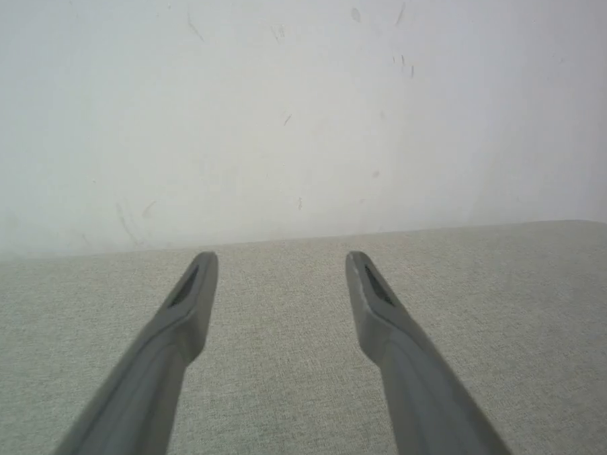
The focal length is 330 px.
**Of pixel x=35, y=385 and pixel x=74, y=62, which sits deeper in the scene?**
Pixel x=74, y=62

**Give the depth of the white wall @ x=268, y=114 relative to the camera. Give it in millimeters.**
~450 mm

**What depth would a depth sensor at the camera report for pixel x=568, y=406, in millimeters?**
~204 mm

**Tell me the distance between the camera and pixel x=550, y=259. Give it in millimeters.**
~380 mm

